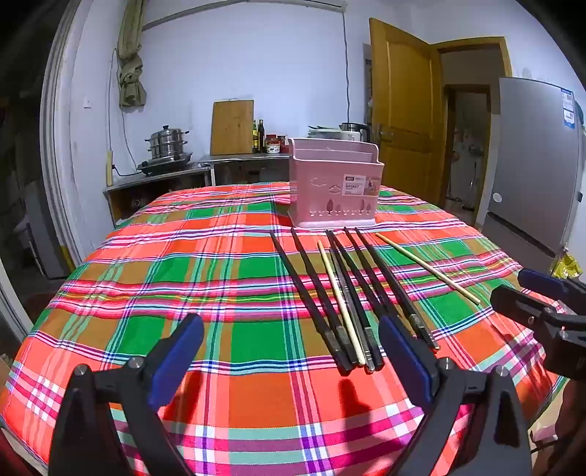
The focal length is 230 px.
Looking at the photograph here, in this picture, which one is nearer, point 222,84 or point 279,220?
point 279,220

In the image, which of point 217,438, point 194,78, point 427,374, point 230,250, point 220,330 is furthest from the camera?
point 194,78

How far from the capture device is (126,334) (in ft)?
0.513

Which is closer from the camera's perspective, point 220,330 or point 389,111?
point 220,330

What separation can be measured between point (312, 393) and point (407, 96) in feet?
6.601

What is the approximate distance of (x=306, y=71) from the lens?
1.390m

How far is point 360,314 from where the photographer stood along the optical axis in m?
0.190

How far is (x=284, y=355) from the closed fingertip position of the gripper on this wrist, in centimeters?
5.0

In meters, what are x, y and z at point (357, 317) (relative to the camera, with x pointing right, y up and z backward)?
(0.059, -0.058, -0.186)

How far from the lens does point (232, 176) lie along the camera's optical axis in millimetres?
1557

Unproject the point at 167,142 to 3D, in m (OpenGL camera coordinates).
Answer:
(-0.778, 0.698, -1.161)

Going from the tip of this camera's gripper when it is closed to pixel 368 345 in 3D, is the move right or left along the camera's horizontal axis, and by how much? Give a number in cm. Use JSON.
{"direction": "right", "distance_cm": 6.3}

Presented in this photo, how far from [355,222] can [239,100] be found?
61.57 inches

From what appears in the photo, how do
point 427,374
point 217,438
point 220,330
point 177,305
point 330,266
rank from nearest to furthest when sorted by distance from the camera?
point 427,374 < point 217,438 < point 220,330 < point 177,305 < point 330,266

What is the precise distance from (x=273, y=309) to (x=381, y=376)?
111 millimetres

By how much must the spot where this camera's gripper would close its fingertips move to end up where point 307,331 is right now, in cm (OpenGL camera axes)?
(1.5, -3.1, -4.7)

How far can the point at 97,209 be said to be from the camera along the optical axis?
97.5 cm

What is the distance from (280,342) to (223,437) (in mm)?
87

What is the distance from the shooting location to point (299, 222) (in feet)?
1.167

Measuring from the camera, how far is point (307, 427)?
0.345 ft

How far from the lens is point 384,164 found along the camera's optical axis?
1.538 meters

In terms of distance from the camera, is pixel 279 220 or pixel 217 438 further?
pixel 279 220

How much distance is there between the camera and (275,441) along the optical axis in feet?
0.317

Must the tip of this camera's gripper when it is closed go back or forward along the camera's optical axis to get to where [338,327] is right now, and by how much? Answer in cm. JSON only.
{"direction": "forward", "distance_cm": 4.4}

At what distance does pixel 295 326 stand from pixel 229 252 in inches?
5.78

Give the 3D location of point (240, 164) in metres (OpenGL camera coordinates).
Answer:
(-0.365, 0.641, -1.547)

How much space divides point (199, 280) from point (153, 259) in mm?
93
